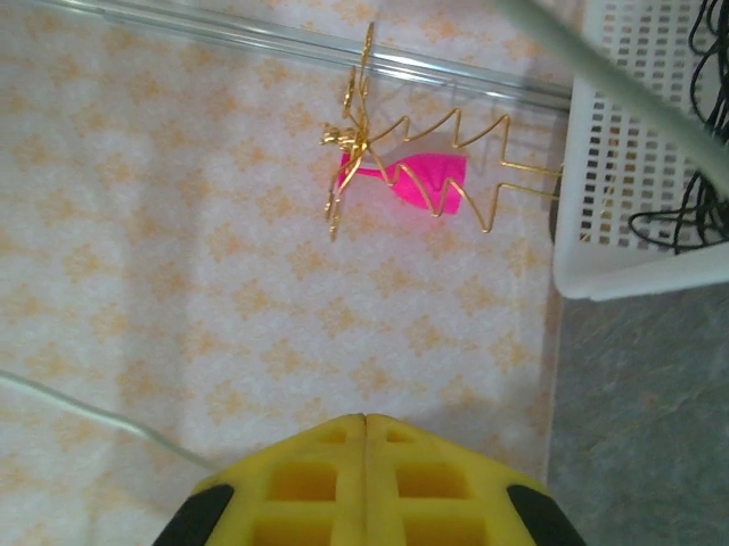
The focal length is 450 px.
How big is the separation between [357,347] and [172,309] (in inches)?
10.29

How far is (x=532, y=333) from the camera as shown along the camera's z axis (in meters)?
0.637

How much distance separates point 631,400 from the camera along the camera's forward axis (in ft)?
1.273

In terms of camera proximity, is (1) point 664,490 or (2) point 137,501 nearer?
(1) point 664,490

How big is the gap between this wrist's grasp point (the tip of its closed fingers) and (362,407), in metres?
0.531

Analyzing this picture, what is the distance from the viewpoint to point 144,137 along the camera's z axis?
0.665 meters

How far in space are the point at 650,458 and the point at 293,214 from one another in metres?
0.507

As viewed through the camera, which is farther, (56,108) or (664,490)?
(56,108)

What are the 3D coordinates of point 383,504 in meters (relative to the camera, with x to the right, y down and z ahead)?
(0.002, 0.032, 0.059)

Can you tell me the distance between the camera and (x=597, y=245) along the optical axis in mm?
342

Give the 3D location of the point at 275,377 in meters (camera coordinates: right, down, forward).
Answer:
(-0.128, 0.147, 0.604)

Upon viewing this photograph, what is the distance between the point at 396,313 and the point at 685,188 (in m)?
0.377

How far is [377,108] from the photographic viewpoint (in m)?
0.695

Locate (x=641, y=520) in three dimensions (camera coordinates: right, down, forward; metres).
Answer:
(0.215, 0.198, 0.347)

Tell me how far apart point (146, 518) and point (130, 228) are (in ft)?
1.274

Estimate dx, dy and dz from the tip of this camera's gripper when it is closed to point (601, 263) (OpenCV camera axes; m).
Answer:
(0.175, -0.040, 0.240)

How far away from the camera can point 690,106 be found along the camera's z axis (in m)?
0.350

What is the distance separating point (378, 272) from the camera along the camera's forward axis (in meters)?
0.642

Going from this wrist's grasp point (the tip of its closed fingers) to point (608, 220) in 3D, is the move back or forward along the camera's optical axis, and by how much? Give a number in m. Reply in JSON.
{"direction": "forward", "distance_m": 0.253}

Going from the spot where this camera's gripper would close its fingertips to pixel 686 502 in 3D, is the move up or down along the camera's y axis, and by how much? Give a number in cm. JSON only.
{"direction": "down", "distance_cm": 12.9}

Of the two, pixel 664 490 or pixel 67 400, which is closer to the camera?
pixel 664 490

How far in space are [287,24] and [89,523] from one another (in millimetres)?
744

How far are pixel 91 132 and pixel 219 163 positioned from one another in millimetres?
199

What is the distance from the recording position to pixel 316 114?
2.253 feet

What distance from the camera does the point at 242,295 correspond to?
0.625 meters

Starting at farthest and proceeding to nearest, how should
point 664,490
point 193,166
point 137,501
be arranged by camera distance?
point 193,166
point 137,501
point 664,490

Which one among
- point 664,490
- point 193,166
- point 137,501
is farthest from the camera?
point 193,166
